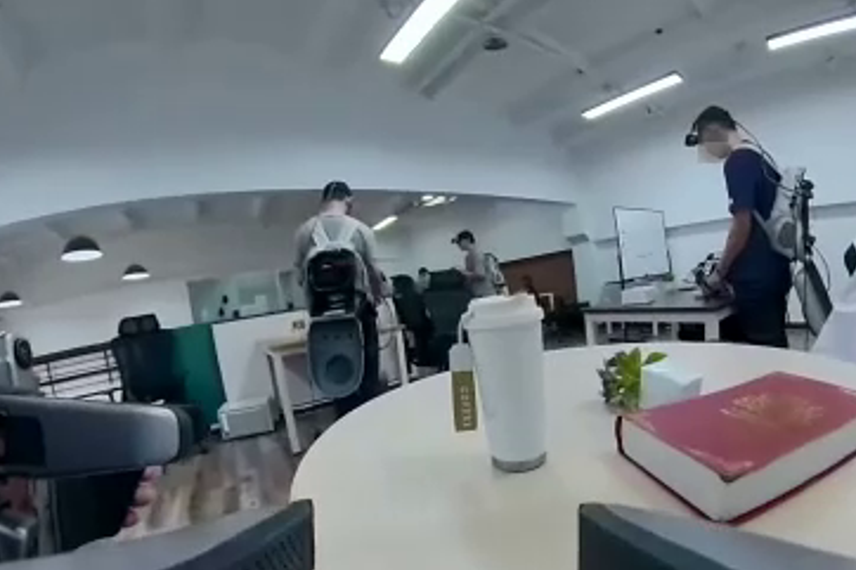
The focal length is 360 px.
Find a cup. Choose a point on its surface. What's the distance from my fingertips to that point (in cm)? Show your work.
Where the fingertips would meet: pixel (410, 497), depth ≈ 10.7 cm
Cup: pixel (509, 381), depth ≈ 37.4 cm
Ahead = object depth − fingertip depth = 37.4 − 10.7 = 26.7 cm
Right of the fingertips ≈ 8.8 cm
Down from the fingertips ≈ 0.3 cm
Total distance = √(ahead² + right² + down²) = √(26.7² + 8.8² + 0.3²) = 28.1 cm
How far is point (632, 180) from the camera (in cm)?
466.0
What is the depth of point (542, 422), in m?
0.394
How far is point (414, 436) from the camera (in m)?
0.554
